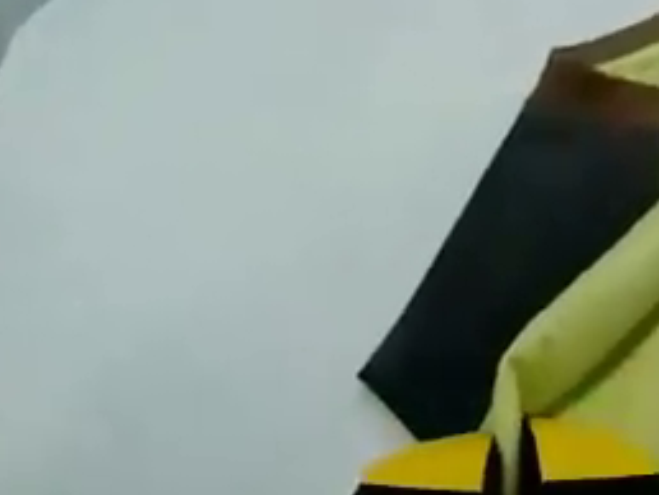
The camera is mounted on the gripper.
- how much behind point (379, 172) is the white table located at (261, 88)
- 0.068 meters
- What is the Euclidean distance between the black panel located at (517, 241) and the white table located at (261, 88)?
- 0.163 meters
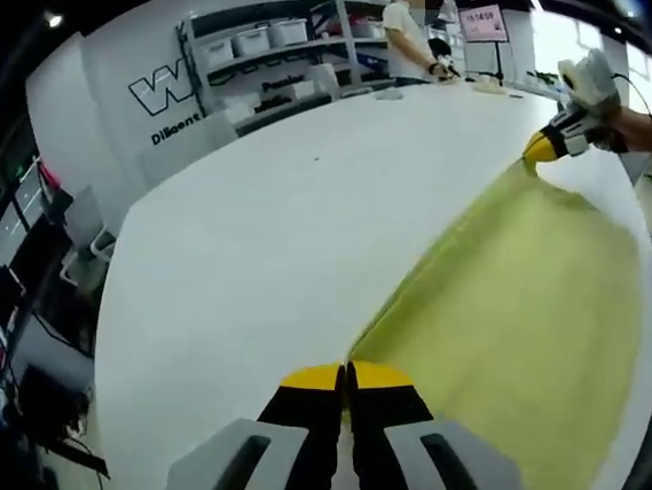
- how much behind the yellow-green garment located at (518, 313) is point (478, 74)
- 1.163 meters
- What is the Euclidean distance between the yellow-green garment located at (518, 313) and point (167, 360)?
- 0.300 meters
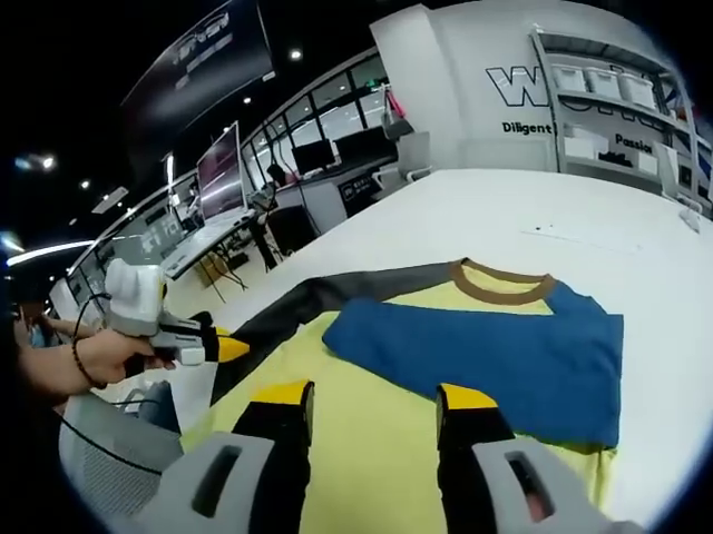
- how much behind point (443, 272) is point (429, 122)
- 1.715 meters
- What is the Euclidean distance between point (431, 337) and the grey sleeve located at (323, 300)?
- 0.147 meters
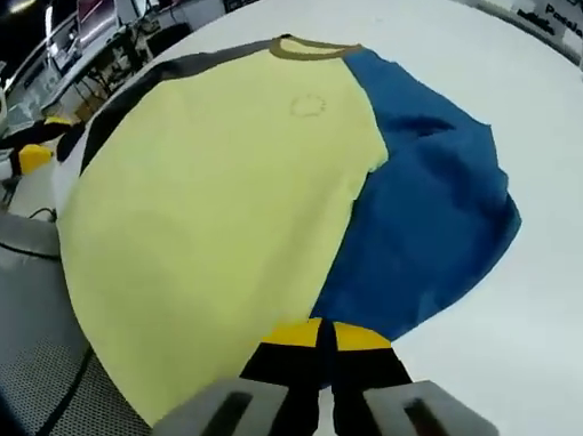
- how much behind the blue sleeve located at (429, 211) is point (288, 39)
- 0.154 meters
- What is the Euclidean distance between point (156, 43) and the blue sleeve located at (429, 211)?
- 2.815 meters
